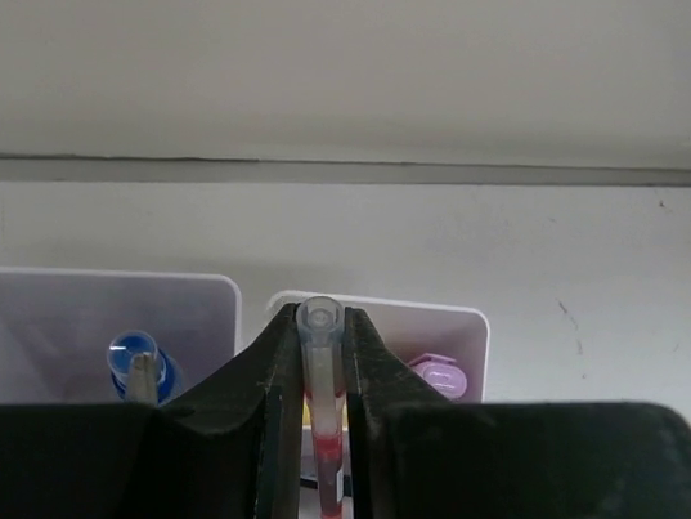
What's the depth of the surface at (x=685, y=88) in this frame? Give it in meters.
The surface at (x=685, y=88) sits about 0.402 meters away.
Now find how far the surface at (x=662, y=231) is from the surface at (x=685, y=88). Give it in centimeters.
roughly 12.6 centimeters
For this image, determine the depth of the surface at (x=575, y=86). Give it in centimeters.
Depth: 38.1 centimeters.
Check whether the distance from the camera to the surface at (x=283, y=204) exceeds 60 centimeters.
No.
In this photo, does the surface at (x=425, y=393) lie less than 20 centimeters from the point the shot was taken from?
Yes.
